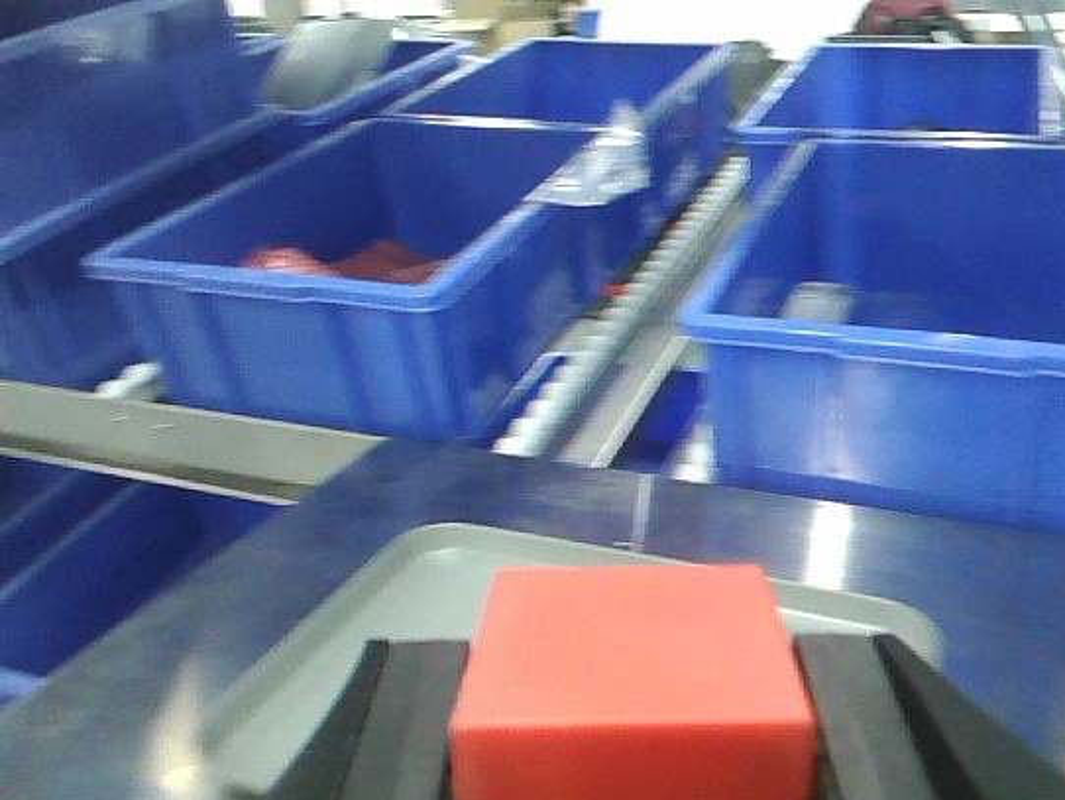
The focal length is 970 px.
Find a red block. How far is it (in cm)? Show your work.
Pixel: (633, 749)
Edges: (450, 753), (818, 753)
Apparent size = 818 - 450 = 368 px
Physical size ~ 3.5 cm
Distance = focal length * physical size / apparent size = 970 * 3.5 / 368 = 9.2 cm
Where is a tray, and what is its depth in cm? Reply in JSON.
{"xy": [323, 679], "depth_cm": 55.7}
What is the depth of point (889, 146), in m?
1.027
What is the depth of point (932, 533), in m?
0.687
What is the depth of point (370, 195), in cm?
122.5
